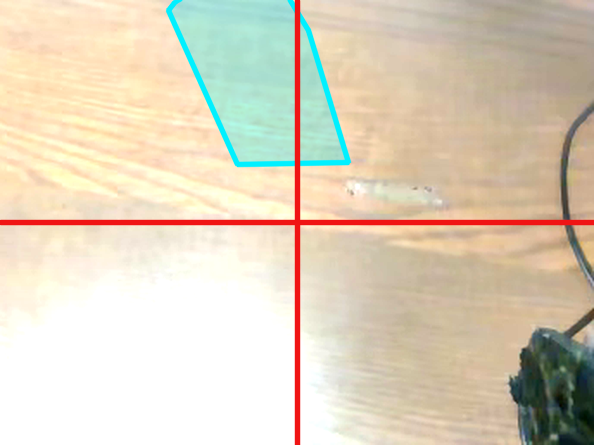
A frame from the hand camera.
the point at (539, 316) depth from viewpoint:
0.488 m.
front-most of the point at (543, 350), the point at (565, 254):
The point at (543, 350).
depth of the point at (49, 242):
0.514 m.
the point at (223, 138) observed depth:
0.521 m.
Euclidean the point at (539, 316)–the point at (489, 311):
0.038 m.
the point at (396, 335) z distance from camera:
0.491 m.
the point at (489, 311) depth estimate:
0.491 m.
